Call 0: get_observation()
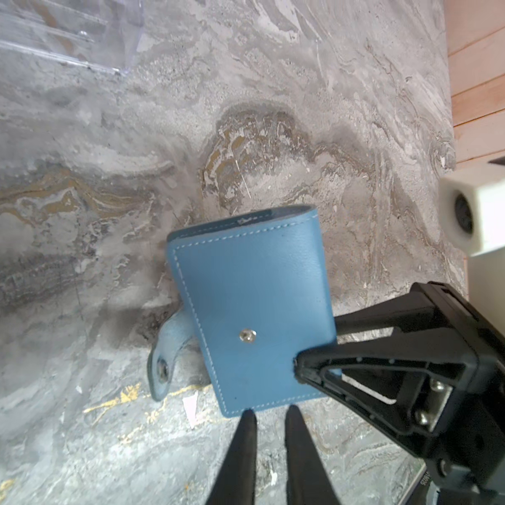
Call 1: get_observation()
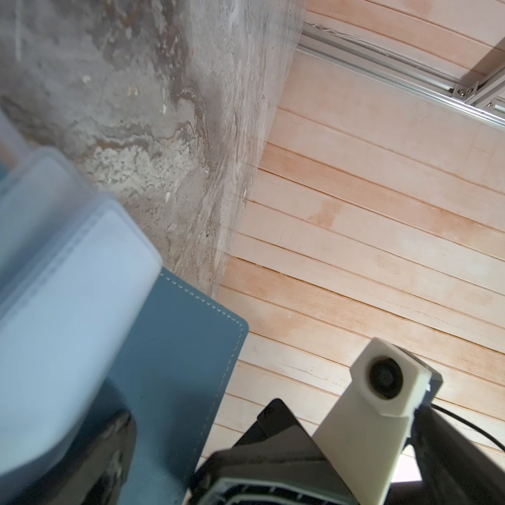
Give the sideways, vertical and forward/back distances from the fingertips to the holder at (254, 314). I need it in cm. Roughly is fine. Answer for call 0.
Estimate: 1 cm left, 0 cm up and 5 cm forward.
